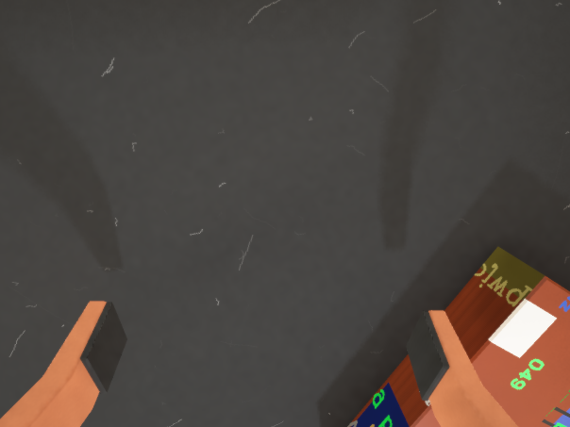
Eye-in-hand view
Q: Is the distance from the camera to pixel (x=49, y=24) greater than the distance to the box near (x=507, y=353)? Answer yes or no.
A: no
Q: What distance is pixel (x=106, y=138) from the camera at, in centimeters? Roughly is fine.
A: 12 cm
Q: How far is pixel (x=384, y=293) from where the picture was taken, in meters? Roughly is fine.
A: 0.14 m
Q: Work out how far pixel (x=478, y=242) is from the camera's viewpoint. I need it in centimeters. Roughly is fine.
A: 14 cm
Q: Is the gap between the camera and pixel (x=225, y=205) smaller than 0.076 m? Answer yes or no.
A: no
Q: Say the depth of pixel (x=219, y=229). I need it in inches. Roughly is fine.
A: 5 in
